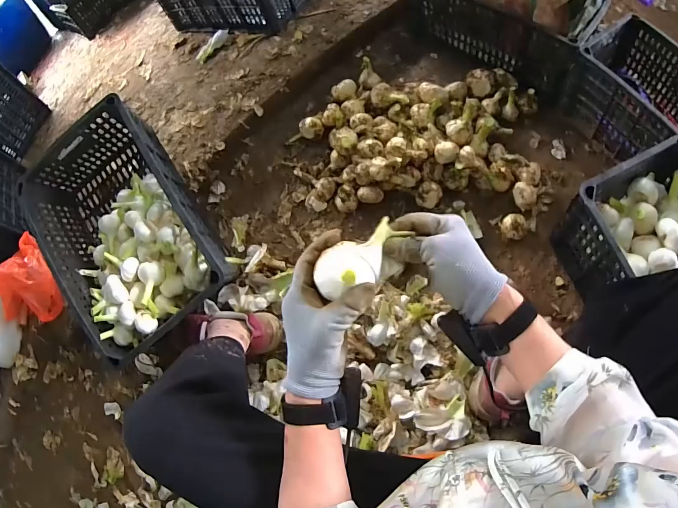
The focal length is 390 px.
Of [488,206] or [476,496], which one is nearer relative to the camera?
[476,496]

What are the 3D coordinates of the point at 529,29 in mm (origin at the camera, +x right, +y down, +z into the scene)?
(403, -500, 668)

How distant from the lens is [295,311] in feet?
1.197

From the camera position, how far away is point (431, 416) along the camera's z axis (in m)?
0.603

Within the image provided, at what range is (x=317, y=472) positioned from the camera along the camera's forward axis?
0.338m

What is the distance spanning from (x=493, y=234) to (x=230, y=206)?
23.80 inches

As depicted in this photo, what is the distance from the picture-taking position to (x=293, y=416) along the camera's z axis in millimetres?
355

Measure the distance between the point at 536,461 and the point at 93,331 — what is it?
0.729 m

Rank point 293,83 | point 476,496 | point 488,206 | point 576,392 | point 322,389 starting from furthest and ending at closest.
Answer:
point 293,83 > point 488,206 > point 322,389 > point 576,392 > point 476,496

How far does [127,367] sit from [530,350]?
902 millimetres

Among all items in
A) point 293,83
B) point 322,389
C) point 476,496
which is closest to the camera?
point 476,496

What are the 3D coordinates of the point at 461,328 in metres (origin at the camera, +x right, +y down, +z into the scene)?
(0.130, 0.080, 0.394)

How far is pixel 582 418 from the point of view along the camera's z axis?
28.2 cm

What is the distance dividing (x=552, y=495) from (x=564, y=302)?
564mm

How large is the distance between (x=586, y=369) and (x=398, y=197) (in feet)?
2.079

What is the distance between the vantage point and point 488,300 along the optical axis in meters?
0.339

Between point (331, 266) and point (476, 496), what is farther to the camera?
point (331, 266)

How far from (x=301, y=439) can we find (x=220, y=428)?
0.317ft

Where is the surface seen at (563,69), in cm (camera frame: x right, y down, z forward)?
(49.2, -42.5, 69.1)

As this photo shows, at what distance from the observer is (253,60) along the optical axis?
903mm

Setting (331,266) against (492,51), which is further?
(492,51)

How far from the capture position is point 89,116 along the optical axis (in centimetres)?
58.4

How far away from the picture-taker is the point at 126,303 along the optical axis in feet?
2.160
